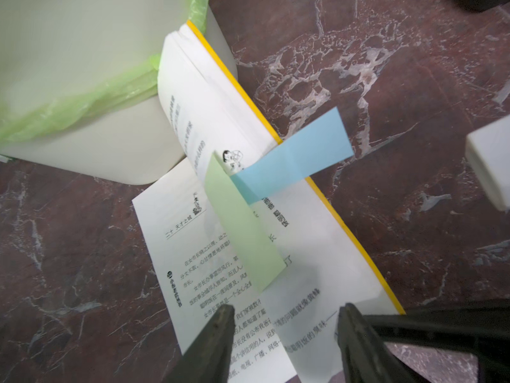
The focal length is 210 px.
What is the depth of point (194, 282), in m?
0.20
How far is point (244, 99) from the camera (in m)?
0.12
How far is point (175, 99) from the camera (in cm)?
14.1
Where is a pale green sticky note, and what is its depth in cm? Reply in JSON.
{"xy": [255, 248], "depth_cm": 12.9}
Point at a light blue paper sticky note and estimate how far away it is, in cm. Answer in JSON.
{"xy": [318, 145], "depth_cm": 9.2}
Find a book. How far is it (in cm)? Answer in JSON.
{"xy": [284, 343], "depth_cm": 12.8}
